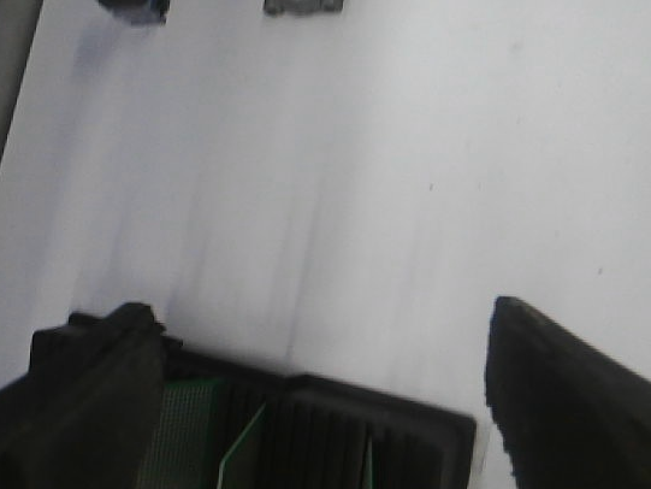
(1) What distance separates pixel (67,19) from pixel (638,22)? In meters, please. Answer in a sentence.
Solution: I get 0.397m.
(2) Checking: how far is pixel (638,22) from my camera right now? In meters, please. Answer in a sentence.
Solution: It's 0.289m away.
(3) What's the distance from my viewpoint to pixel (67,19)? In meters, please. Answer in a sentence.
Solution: It's 0.452m away.
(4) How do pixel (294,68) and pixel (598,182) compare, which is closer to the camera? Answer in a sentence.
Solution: Pixel (598,182) sits closer.
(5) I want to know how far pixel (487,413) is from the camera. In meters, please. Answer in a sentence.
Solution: The depth is 0.295m.
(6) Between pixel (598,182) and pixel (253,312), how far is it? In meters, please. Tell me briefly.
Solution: About 0.199m, straight-line.
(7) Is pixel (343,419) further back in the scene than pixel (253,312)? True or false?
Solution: false
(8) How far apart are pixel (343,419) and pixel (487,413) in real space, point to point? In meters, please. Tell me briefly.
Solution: ~0.070m
